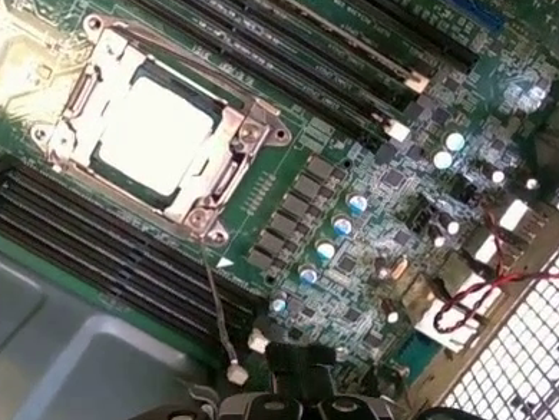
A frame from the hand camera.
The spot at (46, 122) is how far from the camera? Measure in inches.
about 9.9 inches

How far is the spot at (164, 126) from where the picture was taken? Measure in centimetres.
about 24.4 centimetres

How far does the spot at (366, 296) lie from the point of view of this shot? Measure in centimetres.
about 27.5 centimetres

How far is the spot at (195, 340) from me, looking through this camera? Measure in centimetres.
about 28.0 centimetres

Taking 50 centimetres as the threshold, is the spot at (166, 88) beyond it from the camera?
no

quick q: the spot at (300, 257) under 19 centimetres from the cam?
no

